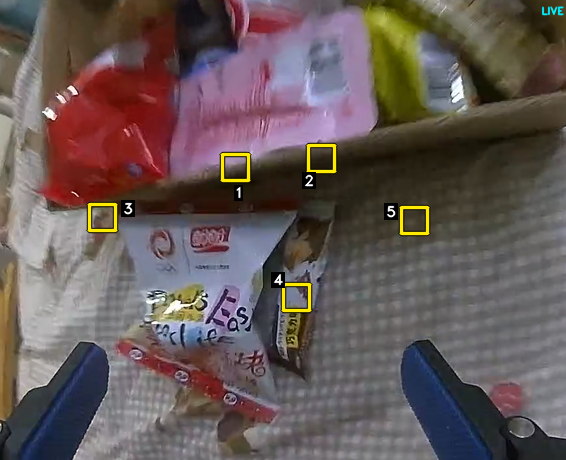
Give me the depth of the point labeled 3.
32.6 cm.
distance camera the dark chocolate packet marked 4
18.7 cm.
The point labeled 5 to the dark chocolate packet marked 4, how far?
6.6 cm.
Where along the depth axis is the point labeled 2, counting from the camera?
15.2 cm.
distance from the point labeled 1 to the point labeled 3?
23.0 cm.
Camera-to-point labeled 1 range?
14.5 cm.
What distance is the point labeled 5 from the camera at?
17.7 cm.
